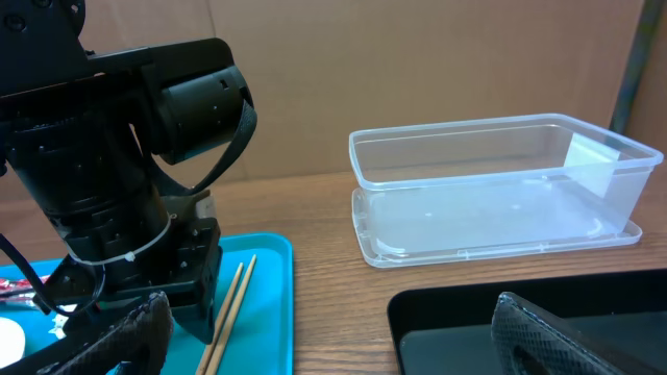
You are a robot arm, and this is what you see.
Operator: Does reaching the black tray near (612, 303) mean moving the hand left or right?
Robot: Going by the photo, right.
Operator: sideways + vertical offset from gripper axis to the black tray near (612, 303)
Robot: Shift 9.8 inches right and 5.8 inches down.
